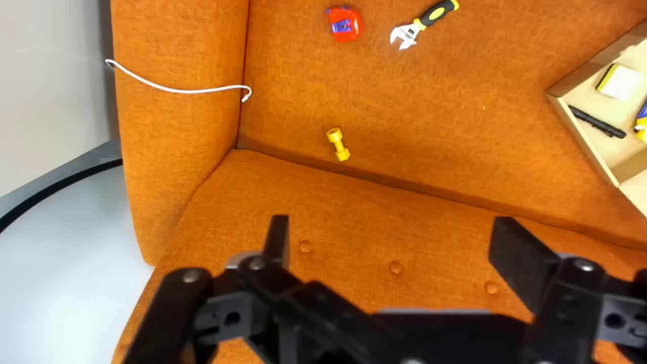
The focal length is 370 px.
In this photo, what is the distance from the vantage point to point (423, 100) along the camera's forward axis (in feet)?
2.536

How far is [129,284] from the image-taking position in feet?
3.001

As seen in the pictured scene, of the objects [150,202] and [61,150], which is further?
[150,202]

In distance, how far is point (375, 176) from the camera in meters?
0.860

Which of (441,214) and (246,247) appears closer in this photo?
(246,247)

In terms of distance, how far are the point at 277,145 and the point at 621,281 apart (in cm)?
78.7

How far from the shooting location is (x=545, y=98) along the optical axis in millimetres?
754

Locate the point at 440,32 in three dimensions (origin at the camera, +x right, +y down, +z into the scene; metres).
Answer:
(0.226, -0.293, 0.717)

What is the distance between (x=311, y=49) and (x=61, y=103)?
0.458 m

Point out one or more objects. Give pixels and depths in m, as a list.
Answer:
- black pen (598, 122): 0.738 m
- white-and-yellow block (620, 82): 0.696 m

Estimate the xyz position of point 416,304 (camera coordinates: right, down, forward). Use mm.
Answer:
(165, 215, 659)

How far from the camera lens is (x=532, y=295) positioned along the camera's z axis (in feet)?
0.429

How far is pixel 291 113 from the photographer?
823 mm

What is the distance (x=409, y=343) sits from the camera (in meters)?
0.076

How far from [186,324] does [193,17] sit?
25.32 inches

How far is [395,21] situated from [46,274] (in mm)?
985

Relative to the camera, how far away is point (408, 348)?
74 millimetres
